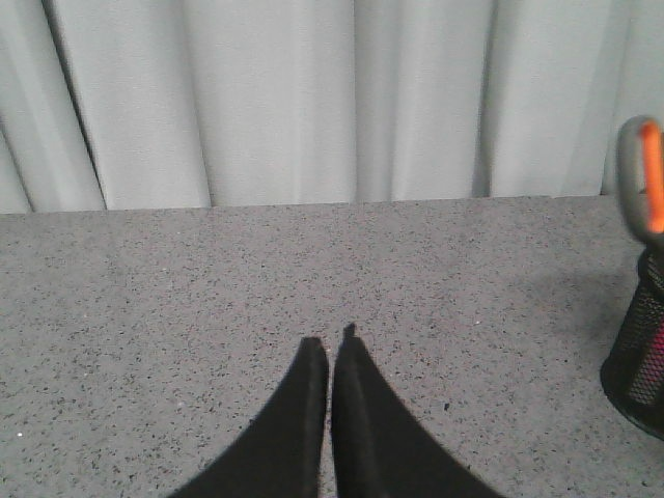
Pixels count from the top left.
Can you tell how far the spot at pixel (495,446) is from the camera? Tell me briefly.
312 millimeters, roughly.
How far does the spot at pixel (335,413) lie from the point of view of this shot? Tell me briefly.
100 millimeters or so.
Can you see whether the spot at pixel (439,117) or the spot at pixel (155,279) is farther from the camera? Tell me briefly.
The spot at pixel (439,117), I'd say.
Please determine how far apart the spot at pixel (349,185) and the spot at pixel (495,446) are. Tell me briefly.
Estimated: 311 millimeters.
